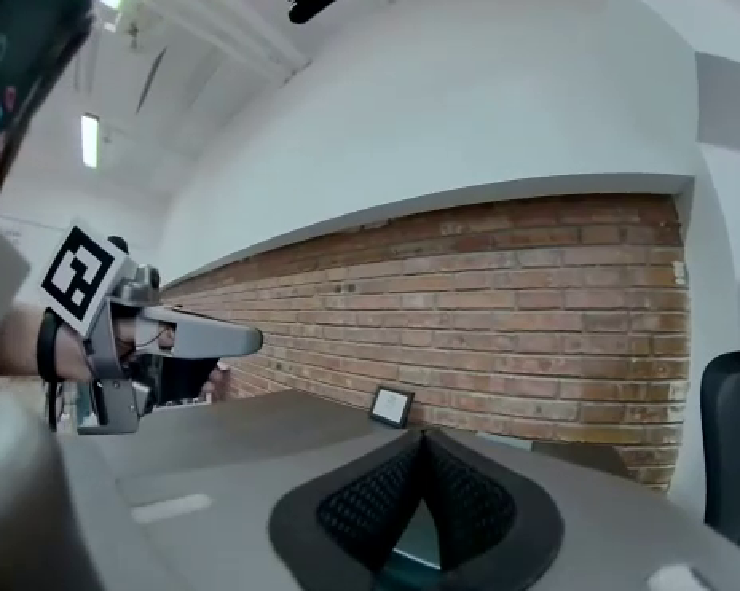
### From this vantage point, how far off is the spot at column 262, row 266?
135.4 cm

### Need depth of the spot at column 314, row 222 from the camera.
88.1 cm

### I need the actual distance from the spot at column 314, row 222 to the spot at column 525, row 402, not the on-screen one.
89.3 cm

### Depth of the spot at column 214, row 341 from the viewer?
18.9 cm

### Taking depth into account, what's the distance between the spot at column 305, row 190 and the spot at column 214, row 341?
89.9 cm

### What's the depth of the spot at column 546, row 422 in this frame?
45.4 cm

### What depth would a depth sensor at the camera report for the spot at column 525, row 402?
49.8 cm

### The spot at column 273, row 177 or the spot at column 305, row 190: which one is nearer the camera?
The spot at column 305, row 190

